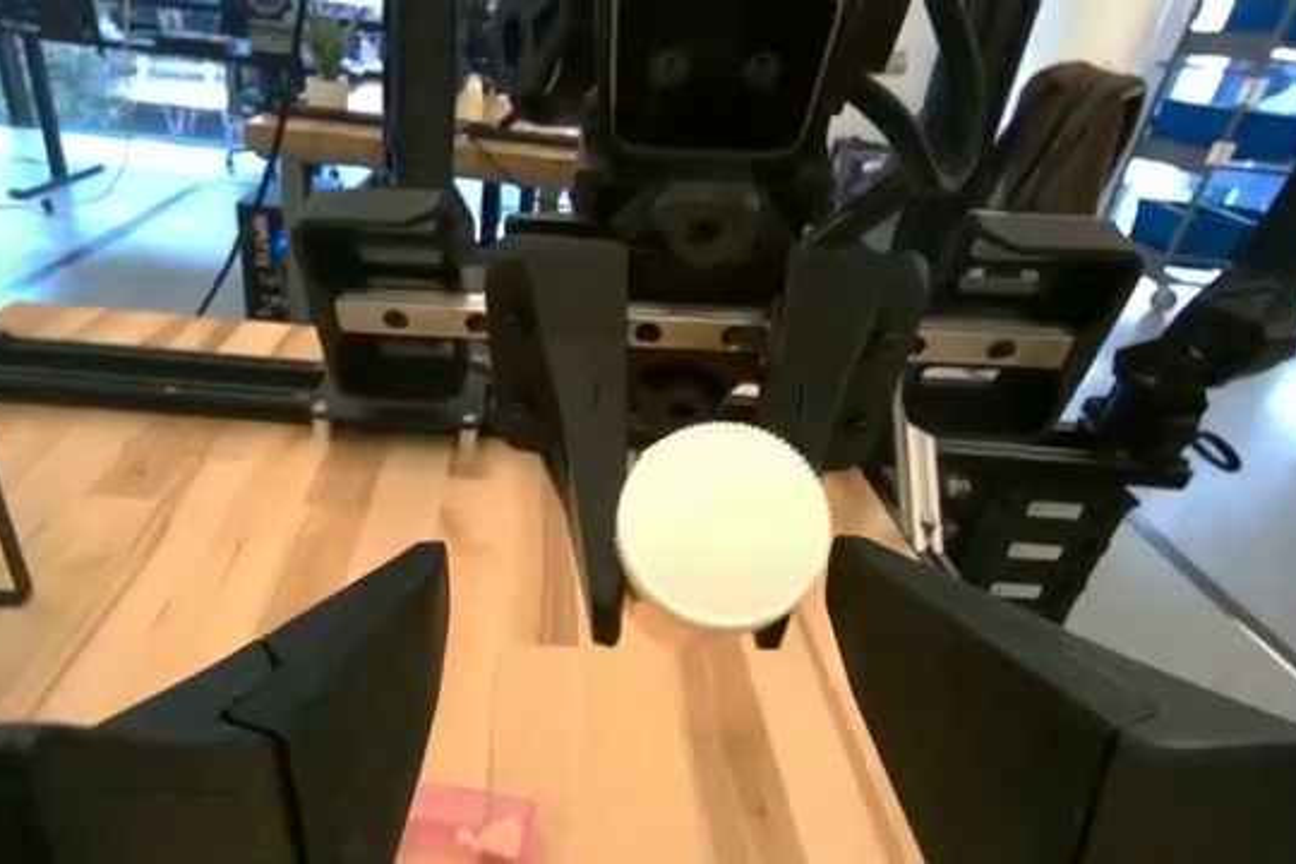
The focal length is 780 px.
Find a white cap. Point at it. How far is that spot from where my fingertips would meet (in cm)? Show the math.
Where the fingertips would meet: at (639, 575), depth ≈ 11.0 cm
White cap: at (721, 502), depth ≈ 9.5 cm
Ahead = object depth - fingertip depth = 9.5 - 11.0 = -1.5 cm
Right of the fingertips ≈ 0.9 cm
Down from the fingertips ≈ -1.1 cm
Straight-line distance = √(ahead² + right² + down²) = √((-1.5)² + 0.9² + (-1.1)²) = 2.1 cm
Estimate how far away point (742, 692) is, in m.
0.401
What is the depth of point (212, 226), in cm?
351.0
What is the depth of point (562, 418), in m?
0.148
